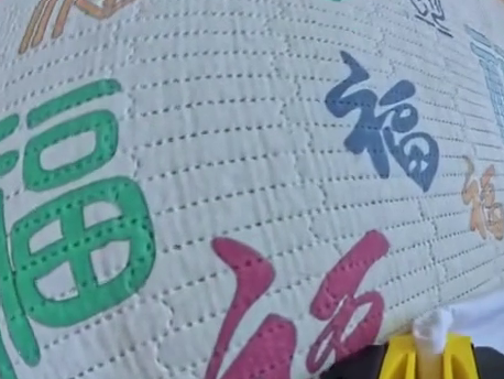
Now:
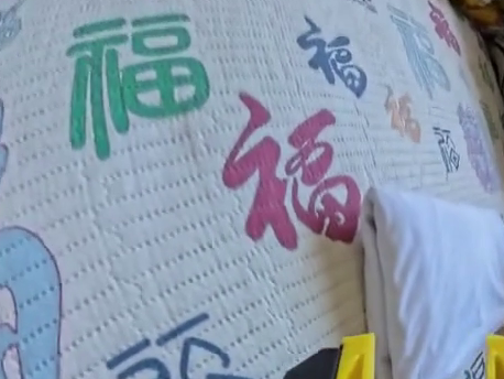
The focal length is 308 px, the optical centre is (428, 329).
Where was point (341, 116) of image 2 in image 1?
[398, 234]
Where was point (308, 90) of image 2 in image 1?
[344, 200]
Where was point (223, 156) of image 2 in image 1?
[199, 377]
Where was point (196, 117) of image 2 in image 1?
[137, 308]
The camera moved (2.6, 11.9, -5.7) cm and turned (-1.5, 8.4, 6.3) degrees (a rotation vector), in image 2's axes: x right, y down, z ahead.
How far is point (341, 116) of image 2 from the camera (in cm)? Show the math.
Same point in image 1: (398, 234)
Lens distortion: too large to triangulate
Estimated depth ≈ 20.4 cm
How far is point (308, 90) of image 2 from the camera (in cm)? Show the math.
Same point in image 1: (344, 200)
Lens distortion: too large to triangulate
Estimated depth ≈ 17.4 cm
